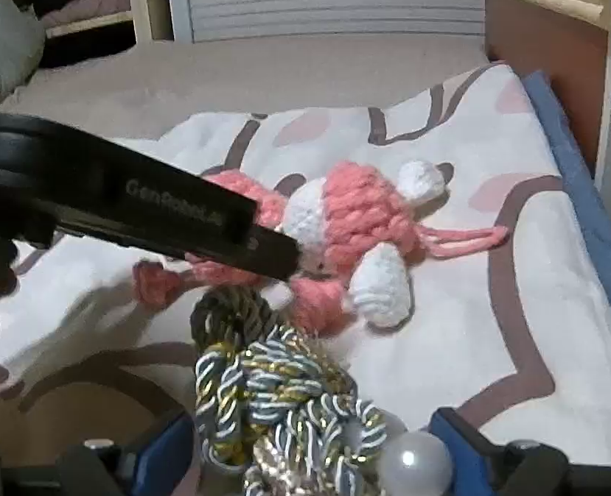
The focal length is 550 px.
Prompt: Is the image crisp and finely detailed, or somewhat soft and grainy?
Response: Somewhat soft and grainy

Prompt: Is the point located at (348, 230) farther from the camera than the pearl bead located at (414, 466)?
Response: yes

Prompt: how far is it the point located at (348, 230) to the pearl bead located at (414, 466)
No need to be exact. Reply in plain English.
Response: Best guess: 121 millimetres.

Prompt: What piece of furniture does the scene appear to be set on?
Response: Bed

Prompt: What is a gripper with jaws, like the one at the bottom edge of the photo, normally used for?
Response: It is used for grasping and holding objects so they can be picked up or moved.

